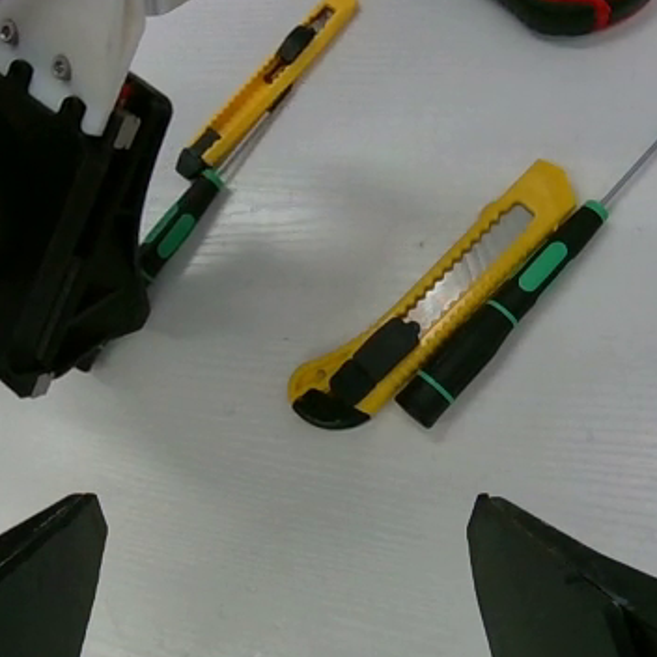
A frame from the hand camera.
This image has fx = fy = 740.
### From the wrist camera's view, which side of the black-green screwdriver @ (x=476, y=342) faces toward the gripper: right or left?
left

### Suppose the photo fades out column by column, beginning on the right. Is the black-green screwdriver @ (x=476, y=342) gone before the middle of the picture?
yes

